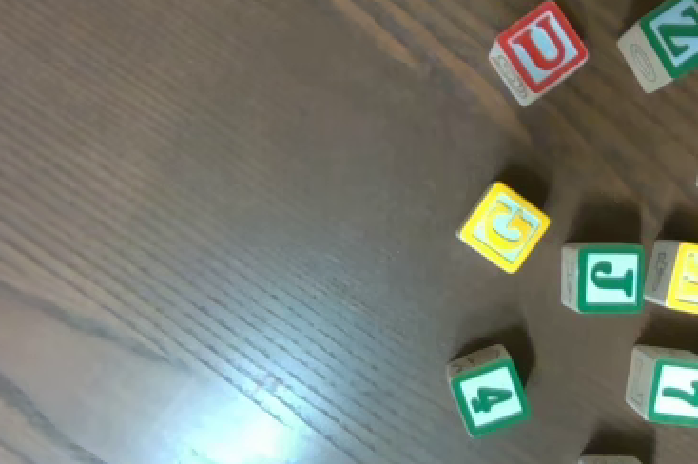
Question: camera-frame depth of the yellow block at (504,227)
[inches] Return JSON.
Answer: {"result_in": 10.6}

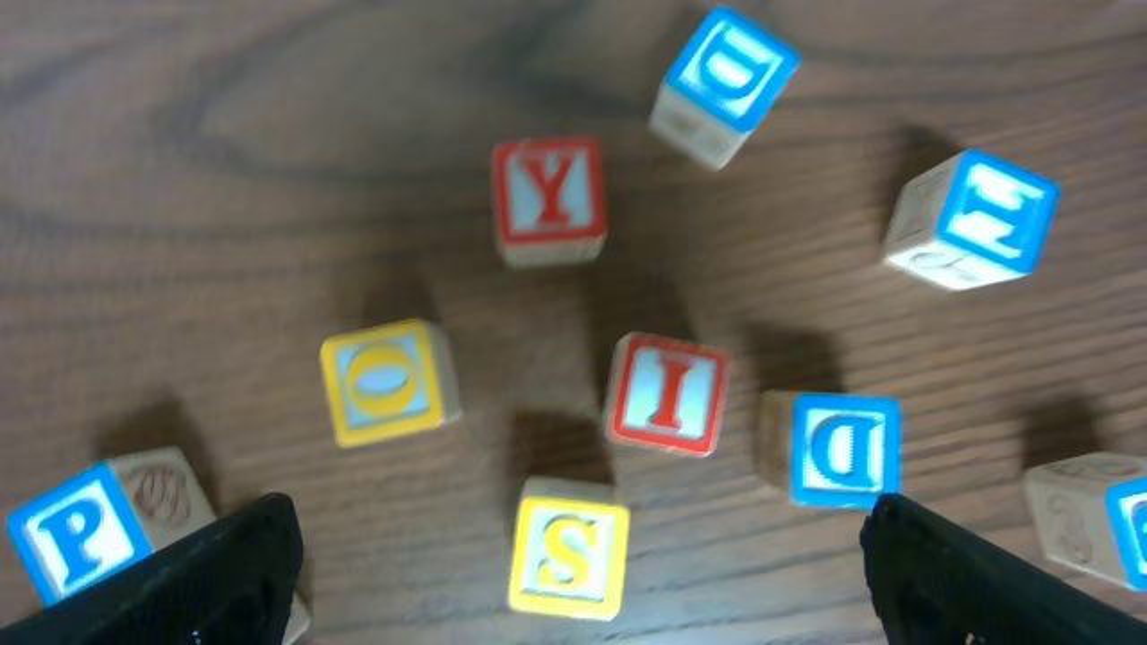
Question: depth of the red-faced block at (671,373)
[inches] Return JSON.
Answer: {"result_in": 6.3}

